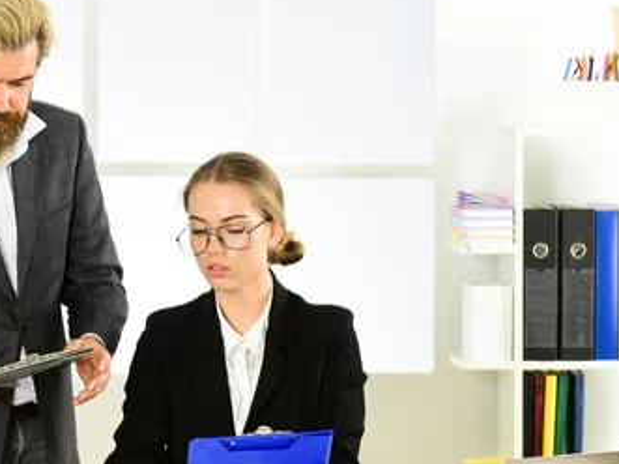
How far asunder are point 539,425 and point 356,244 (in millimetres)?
756

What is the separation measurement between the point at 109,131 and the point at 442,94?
3.19ft

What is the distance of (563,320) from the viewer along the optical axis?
14.5 ft

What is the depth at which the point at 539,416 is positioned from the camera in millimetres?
4493

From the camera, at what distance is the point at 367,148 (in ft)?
15.5

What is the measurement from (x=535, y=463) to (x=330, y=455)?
394mm

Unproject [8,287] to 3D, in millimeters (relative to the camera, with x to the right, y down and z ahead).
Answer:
(-569, 104, 2997)

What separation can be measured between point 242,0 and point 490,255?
1.04 meters

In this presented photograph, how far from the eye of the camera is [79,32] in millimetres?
4588

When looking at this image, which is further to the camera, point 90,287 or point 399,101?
point 399,101

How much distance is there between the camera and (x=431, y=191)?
186 inches

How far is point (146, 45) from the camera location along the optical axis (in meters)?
4.63

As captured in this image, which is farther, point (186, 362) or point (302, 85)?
point (302, 85)

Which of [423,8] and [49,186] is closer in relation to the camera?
[49,186]

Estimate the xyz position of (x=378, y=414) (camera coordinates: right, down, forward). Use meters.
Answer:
(0.20, 0.53, 4.67)

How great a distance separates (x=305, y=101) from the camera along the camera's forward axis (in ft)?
15.4

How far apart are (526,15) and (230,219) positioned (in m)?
1.91

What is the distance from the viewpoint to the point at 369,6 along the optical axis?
15.4 feet

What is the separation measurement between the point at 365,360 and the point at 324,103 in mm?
769

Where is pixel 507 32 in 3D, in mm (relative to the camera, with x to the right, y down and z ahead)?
(576, -579, 4654)

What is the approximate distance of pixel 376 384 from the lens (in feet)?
15.3
